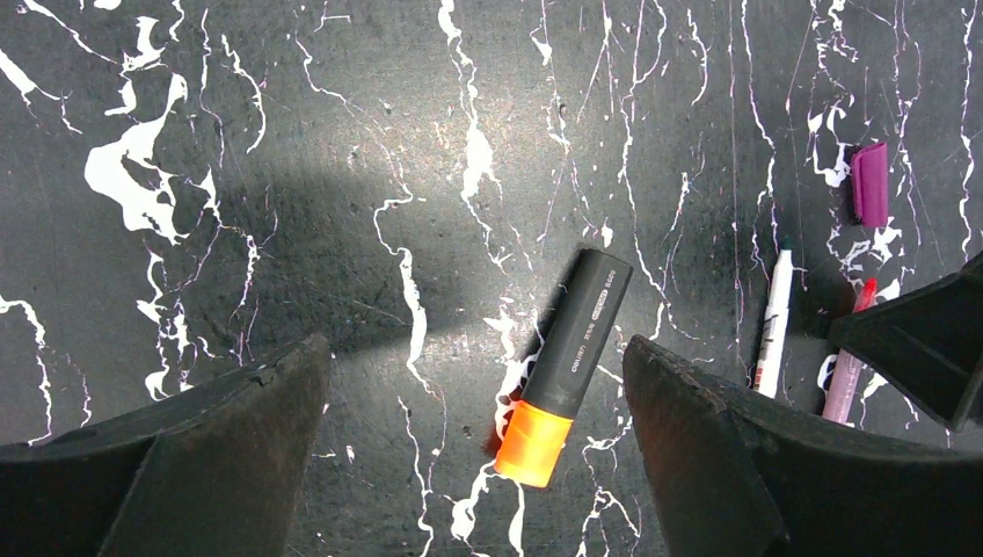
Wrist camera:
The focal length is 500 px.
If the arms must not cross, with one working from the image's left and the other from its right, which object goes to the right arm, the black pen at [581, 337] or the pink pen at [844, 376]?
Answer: the pink pen
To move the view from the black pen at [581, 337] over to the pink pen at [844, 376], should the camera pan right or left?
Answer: right
